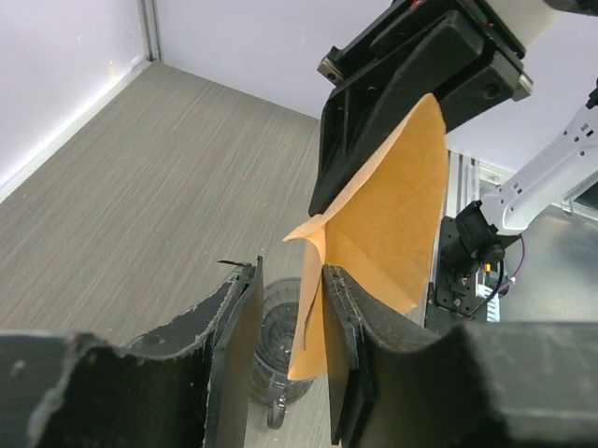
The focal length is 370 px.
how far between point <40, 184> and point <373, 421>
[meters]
0.708
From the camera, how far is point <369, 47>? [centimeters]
21.1
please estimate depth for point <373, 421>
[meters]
0.069
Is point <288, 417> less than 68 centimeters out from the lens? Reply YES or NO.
YES
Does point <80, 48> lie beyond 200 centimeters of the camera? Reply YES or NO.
NO
